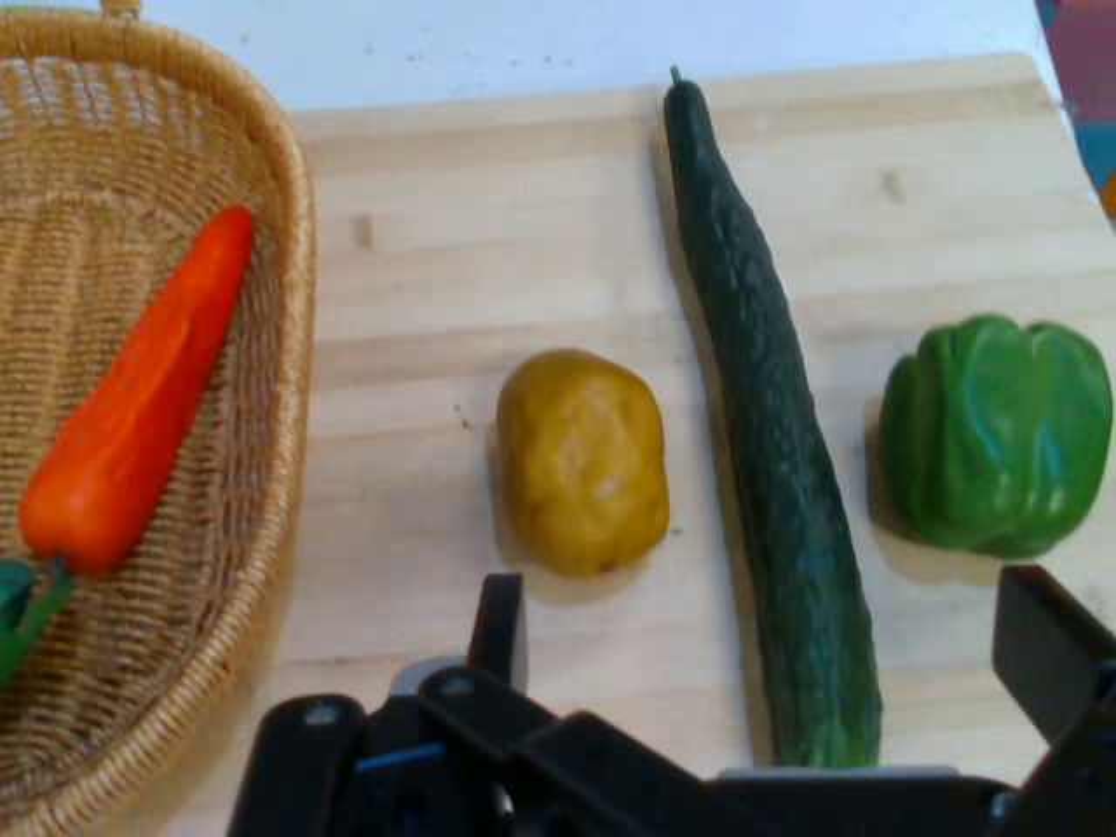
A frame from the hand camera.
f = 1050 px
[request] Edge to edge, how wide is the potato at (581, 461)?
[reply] Somewhere near 6.0 centimetres.
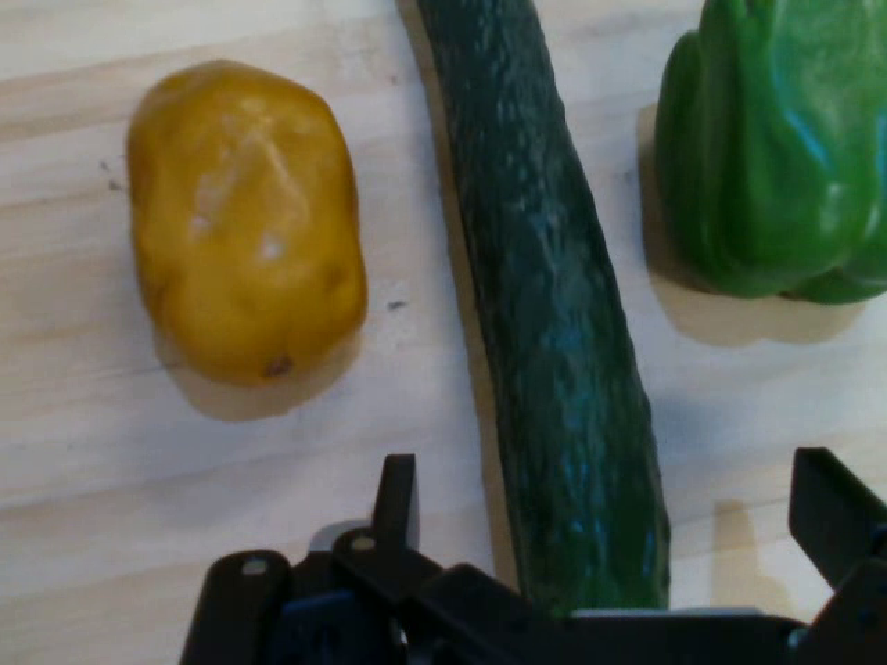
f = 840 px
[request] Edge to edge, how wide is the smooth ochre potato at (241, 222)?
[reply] Somewhere near 5.5 centimetres.
